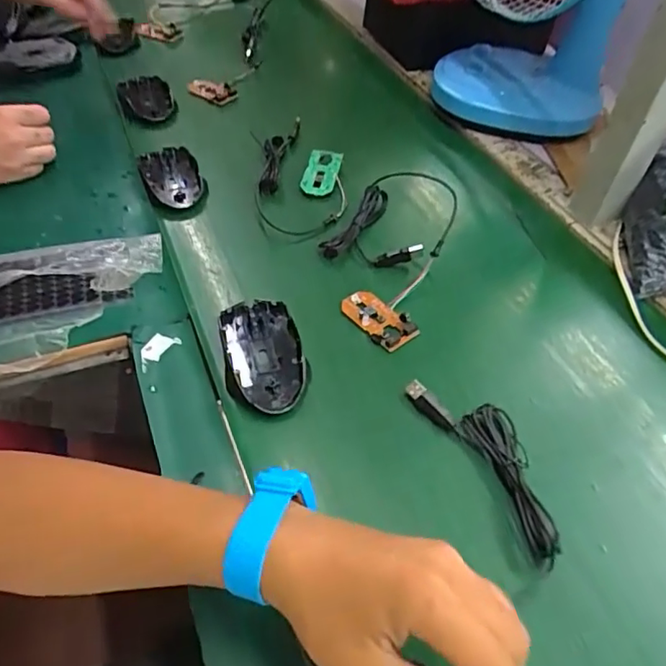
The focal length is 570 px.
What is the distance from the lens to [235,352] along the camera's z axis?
46.1cm

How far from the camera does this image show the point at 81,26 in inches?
31.11

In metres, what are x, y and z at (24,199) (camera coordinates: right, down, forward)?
(-0.324, -0.140, 0.584)

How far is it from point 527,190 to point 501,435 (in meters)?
0.35

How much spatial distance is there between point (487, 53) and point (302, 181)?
13.65 inches

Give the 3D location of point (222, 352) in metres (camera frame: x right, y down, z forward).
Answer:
(-0.090, 0.016, 0.461)

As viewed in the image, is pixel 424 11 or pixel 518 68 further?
pixel 424 11

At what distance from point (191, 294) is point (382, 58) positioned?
0.63 m

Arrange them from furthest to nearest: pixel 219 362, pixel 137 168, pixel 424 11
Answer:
pixel 424 11 > pixel 137 168 > pixel 219 362

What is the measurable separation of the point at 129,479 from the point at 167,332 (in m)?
0.17

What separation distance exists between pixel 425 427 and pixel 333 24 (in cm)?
79.4

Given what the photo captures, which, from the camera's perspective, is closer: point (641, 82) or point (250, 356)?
point (250, 356)

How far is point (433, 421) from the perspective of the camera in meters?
0.44

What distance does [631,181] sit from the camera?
1.876ft

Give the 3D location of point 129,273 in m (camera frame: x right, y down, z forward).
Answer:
(-0.180, -0.052, 0.495)

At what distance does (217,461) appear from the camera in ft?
1.31

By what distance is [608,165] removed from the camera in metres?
0.57

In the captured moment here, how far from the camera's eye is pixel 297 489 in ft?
0.97

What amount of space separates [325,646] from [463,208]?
2.014 ft

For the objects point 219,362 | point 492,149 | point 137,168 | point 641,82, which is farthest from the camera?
point 492,149

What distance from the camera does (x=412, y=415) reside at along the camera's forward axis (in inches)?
17.42

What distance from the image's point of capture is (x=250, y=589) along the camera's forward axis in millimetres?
275

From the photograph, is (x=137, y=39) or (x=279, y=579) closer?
(x=279, y=579)
